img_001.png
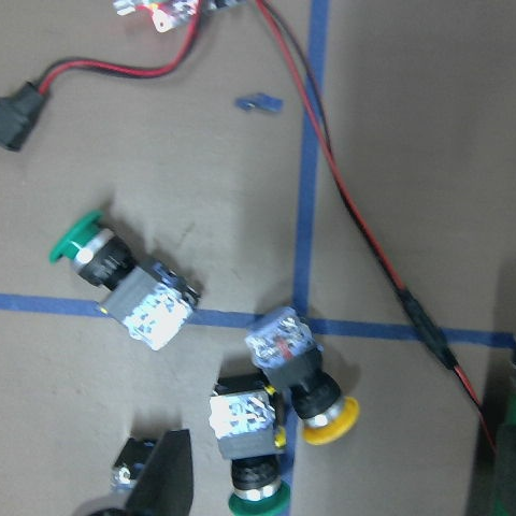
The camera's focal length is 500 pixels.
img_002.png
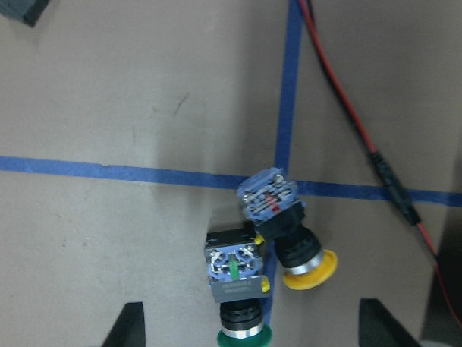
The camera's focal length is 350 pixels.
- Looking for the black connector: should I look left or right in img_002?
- Right
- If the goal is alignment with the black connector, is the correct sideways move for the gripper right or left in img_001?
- Left
